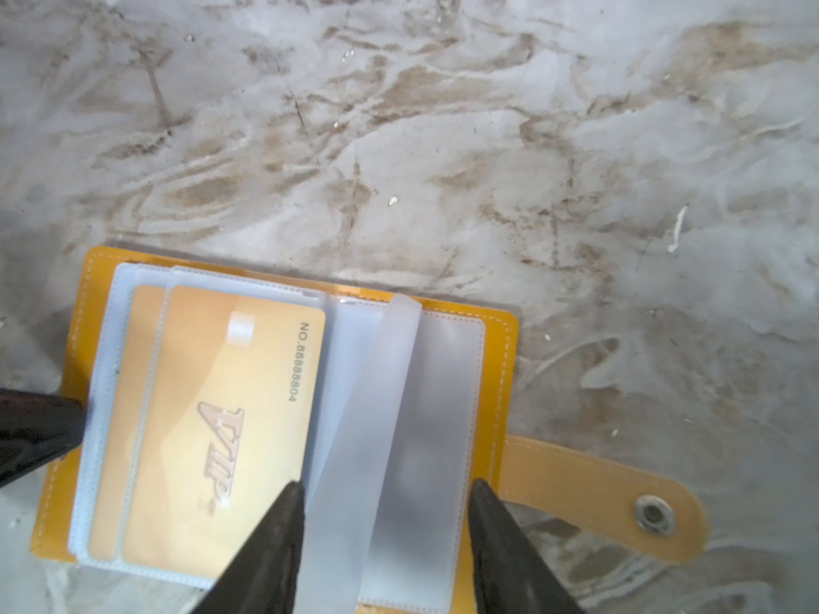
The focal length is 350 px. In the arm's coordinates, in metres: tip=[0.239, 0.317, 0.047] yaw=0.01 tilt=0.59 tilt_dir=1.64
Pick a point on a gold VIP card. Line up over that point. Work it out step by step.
Gold VIP card: pixel (221, 425)
Where the gripper would land: (385, 477)
Error right in the picture ≈ -0.054 m
Error up in the picture ≈ 0.016 m
Picture right, in the arm's axes = (cos(yaw), sin(yaw)) = (cos(0.01), sin(0.01)) = (1.000, 0.010)
Picture up, in the arm's axes = (-sin(yaw), cos(yaw)) = (-0.010, 1.000)
Move = error right · picture right + error up · picture up = -0.054 · (1.000, 0.010) + 0.016 · (-0.010, 1.000) = (-0.054, 0.015) m
Goal = tip + move = (0.239, 0.317) + (-0.054, 0.015) = (0.185, 0.332) m
Distance to move = √((-0.054)² + 0.015²) = 0.056 m
Lined up before the move (within 0.02 m)? 0.056 ≥ 0.02, so no
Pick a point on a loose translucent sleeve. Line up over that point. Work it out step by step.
Loose translucent sleeve: pixel (365, 404)
Where the gripper would land: (385, 477)
Error right in the picture ≈ -0.006 m
Error up in the picture ≈ 0.021 m
Picture right, in the arm's axes = (cos(yaw), sin(yaw)) = (cos(0.01), sin(0.01)) = (1.000, 0.010)
Picture up, in the arm's axes = (-sin(yaw), cos(yaw)) = (-0.010, 1.000)
Move = error right · picture right + error up · picture up = -0.006 · (1.000, 0.010) + 0.021 · (-0.010, 1.000) = (-0.006, 0.021) m
Goal = tip + move = (0.239, 0.317) + (-0.006, 0.021) = (0.233, 0.338) m
Distance to move = √((-0.006)² + 0.021²) = 0.022 m
Lined up before the move (within 0.02 m)? 0.022 ≥ 0.02, so no
